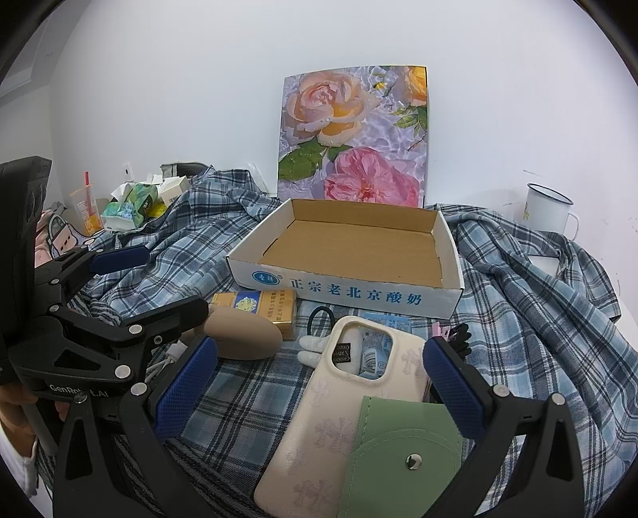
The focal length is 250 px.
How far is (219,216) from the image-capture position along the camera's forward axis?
477 mm

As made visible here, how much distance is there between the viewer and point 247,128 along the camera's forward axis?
539 mm

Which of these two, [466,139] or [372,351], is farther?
[466,139]

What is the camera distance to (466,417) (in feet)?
0.20

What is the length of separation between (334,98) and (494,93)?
0.34 meters

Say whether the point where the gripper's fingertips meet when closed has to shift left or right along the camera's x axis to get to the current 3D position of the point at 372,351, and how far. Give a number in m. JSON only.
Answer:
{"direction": "right", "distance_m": 0.035}

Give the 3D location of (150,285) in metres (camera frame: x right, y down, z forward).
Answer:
(-0.245, 0.028, 0.295)

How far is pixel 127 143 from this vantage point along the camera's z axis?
0.71m

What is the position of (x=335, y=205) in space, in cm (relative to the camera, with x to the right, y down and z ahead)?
(2.6, -9.6, 37.5)

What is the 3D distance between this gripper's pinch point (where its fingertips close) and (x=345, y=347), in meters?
0.04

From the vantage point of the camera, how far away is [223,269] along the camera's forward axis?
0.29m

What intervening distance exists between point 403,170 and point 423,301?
0.27m

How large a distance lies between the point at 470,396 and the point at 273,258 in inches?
11.27

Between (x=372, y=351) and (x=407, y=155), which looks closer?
(x=372, y=351)

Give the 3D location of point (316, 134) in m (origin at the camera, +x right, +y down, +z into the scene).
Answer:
(-0.004, -0.259, 0.433)

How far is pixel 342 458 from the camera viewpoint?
0.341ft

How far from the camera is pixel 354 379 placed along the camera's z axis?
0.14 meters

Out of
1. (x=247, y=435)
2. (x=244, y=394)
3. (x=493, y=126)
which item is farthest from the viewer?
(x=493, y=126)

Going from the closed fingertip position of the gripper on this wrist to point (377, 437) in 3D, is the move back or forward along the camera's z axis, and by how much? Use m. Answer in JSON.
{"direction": "back", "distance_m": 0.021}

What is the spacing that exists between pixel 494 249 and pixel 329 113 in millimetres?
376

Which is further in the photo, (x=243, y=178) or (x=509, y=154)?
(x=243, y=178)

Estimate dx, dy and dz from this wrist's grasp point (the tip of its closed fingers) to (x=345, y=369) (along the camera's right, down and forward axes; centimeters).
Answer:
(1.7, 3.2, 2.2)

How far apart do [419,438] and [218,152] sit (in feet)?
2.42

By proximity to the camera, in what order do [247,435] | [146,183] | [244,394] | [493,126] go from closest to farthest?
[247,435], [244,394], [493,126], [146,183]

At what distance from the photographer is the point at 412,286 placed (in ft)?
0.66

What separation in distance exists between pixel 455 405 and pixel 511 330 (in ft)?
0.54

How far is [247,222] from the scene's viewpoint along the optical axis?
0.42 meters
